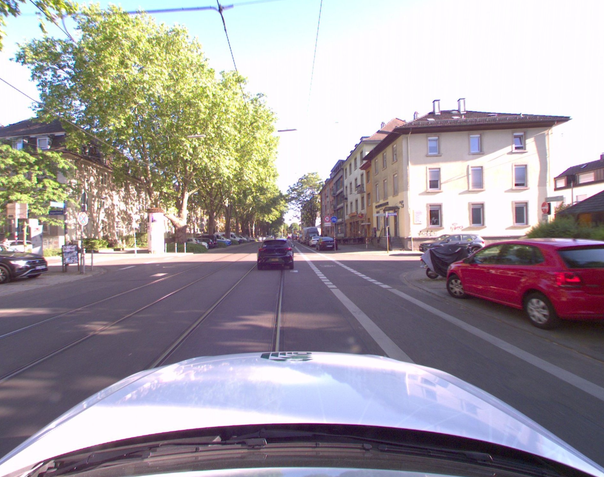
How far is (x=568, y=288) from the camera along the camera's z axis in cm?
507

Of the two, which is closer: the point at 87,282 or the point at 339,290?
the point at 339,290

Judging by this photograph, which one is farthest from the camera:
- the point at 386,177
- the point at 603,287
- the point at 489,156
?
the point at 386,177

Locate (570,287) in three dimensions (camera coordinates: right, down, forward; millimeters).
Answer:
(4028, 720, 5004)

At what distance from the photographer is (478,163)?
85.5 feet

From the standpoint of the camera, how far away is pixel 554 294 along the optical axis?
5.13m

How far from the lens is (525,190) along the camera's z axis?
85.2ft

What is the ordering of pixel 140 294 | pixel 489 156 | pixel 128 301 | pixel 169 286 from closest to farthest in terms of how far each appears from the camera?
1. pixel 128 301
2. pixel 140 294
3. pixel 169 286
4. pixel 489 156

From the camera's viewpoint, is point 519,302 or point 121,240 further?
point 121,240

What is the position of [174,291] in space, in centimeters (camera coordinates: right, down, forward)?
(-377, 153, 892)

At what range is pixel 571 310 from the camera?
16.4 ft

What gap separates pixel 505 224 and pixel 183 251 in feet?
92.5

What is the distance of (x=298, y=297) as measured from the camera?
7.78 meters

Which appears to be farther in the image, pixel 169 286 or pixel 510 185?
pixel 510 185

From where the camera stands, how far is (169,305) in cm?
692

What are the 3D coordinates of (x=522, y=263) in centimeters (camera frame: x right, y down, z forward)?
(404, 45, 602)

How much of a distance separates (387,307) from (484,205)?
23640 millimetres

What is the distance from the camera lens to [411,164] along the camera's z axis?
26.3m

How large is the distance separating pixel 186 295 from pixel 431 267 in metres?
7.84

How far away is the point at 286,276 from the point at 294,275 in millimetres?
356

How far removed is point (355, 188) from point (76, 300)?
1700 inches

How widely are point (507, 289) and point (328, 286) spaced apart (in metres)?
4.64

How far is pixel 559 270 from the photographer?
5163 millimetres
